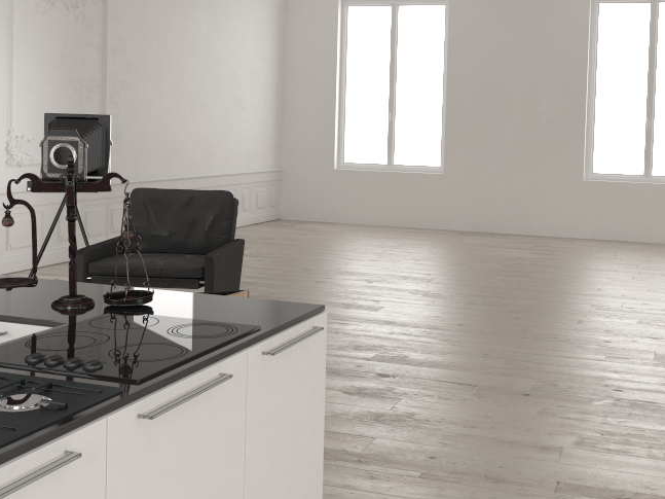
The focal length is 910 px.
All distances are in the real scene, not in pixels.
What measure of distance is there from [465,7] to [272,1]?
114 inches

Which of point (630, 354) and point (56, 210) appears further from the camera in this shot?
point (56, 210)

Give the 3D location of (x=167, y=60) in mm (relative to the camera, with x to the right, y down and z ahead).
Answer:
(-2010, -2303, 11086)

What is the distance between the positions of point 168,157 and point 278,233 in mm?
2013

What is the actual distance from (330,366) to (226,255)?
135 centimetres

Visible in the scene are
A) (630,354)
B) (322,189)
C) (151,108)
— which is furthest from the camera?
(322,189)

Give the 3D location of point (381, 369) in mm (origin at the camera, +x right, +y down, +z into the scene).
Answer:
(308, 735, 5671)

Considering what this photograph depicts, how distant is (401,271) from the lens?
31.1 ft

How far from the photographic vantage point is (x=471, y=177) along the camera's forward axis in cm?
1319

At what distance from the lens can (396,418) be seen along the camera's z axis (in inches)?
187

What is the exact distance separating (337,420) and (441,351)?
5.25 feet

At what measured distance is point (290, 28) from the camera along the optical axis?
1399 centimetres

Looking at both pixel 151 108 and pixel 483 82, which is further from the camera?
pixel 483 82

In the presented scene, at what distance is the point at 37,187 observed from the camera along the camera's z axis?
9.77 ft

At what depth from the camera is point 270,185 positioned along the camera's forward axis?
14.0m

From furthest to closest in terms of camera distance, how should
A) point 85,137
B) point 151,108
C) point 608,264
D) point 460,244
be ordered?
point 460,244
point 151,108
point 608,264
point 85,137

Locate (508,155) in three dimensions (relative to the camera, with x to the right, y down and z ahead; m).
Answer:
(2.54, -1.35, 12.95)

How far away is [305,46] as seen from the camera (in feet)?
45.7

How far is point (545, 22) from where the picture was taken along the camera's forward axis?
12517 millimetres

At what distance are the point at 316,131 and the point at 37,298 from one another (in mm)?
11099

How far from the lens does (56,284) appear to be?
3.40m

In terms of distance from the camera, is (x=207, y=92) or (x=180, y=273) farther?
(x=207, y=92)

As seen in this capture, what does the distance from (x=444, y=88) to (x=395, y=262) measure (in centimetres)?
424
